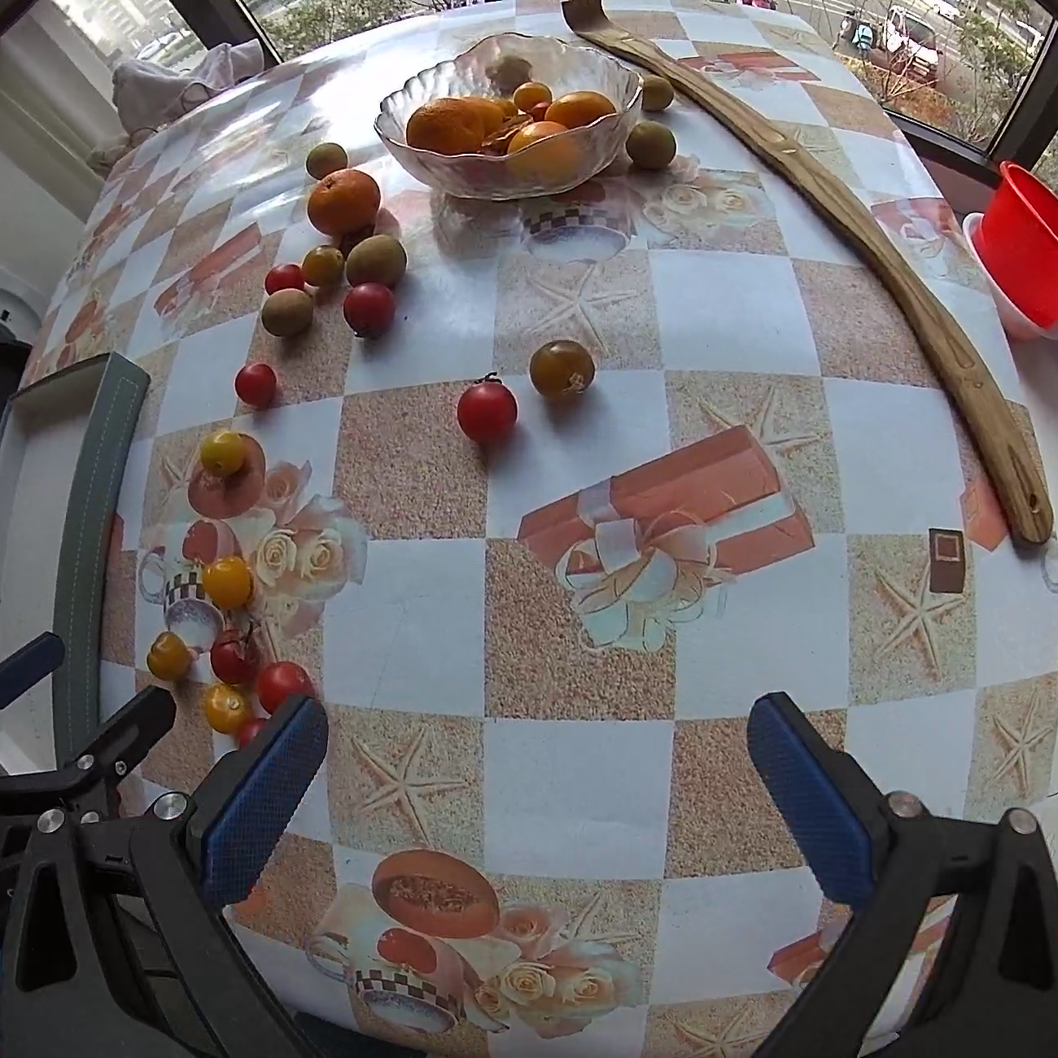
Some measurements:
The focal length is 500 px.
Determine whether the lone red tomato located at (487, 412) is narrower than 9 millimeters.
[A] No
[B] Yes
A
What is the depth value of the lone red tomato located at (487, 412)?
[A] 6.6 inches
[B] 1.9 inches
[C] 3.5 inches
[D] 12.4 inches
A
